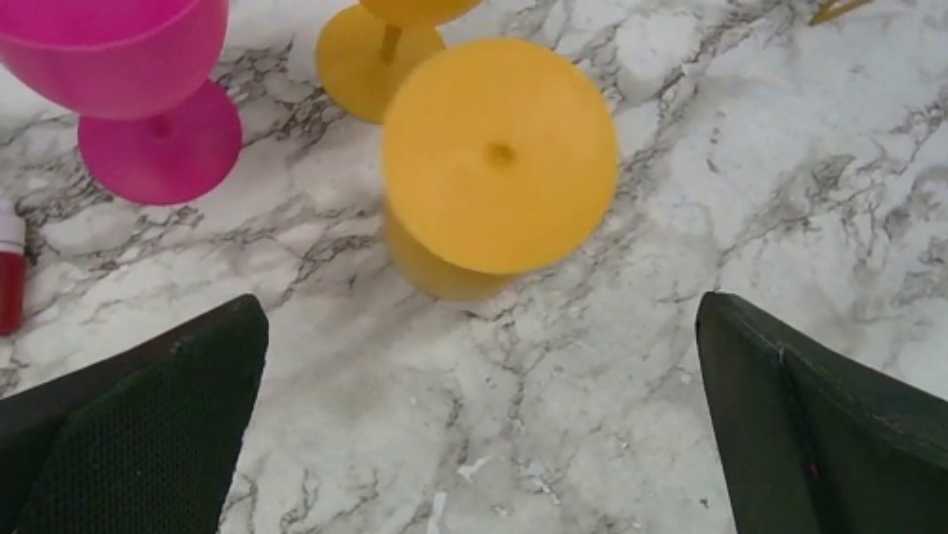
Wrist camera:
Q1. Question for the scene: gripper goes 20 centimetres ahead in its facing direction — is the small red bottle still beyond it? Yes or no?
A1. No

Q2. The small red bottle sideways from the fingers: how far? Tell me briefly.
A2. Approximately 21.4 centimetres left.

